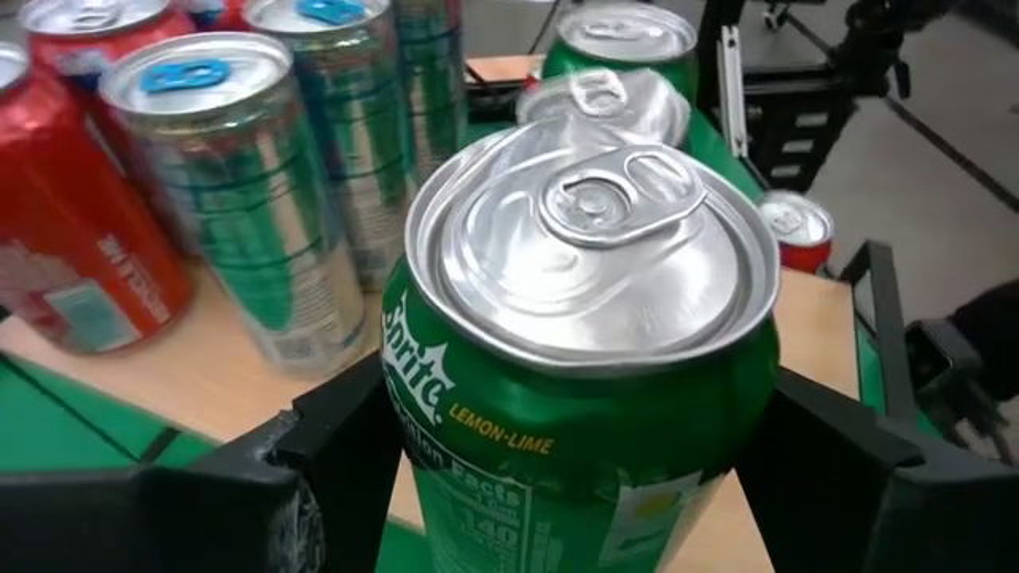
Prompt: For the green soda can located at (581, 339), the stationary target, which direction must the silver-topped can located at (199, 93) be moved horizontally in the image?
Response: right

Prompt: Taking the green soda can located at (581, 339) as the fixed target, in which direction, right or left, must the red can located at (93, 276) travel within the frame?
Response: right

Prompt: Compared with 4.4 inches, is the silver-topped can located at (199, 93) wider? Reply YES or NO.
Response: NO

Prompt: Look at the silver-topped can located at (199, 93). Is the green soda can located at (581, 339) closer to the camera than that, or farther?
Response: closer

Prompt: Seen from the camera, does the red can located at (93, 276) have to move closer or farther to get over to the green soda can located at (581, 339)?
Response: closer

